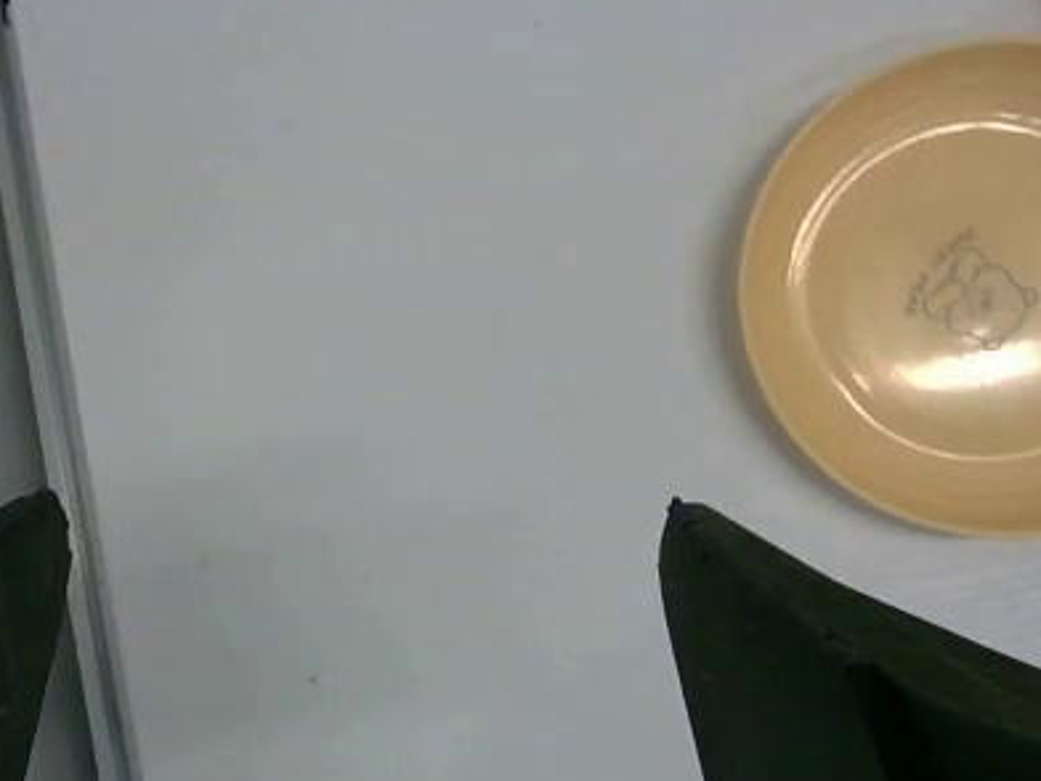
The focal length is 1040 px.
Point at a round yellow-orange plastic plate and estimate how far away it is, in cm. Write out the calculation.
Pixel: (999, 285)
Opposite edges: (997, 43), (997, 532)
Size in pixels = 532 - 43 = 489 px
True size ≈ 19.5 cm
Depth = focal length · true size / size in pixels = 1040 · 19.5 / 489 = 41.5 cm
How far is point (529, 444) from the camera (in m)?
0.462
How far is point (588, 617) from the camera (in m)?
0.454
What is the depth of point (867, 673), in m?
0.084
